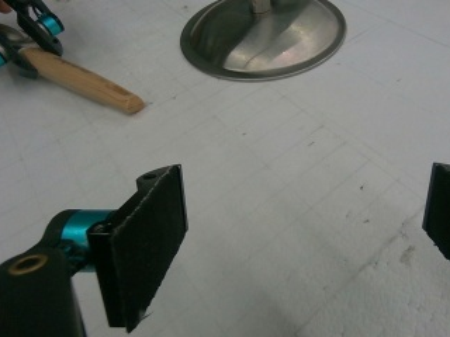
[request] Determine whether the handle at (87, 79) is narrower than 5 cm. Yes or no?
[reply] yes
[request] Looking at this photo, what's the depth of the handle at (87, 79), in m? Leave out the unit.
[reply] 0.227
